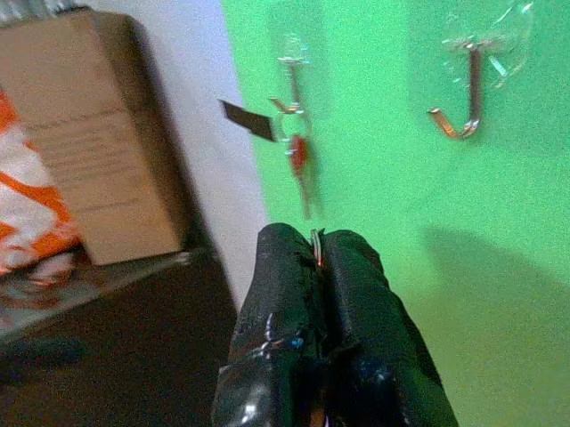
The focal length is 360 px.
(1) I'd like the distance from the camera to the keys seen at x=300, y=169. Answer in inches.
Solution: 8 inches
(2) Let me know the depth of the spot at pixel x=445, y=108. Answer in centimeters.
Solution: 11 centimeters
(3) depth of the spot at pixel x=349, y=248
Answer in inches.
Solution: 3 inches
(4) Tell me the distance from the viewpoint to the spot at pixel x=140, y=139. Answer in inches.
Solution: 22 inches
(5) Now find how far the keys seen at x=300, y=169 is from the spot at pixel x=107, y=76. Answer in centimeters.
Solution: 45 centimeters
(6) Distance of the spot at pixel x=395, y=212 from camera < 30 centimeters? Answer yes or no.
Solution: Yes
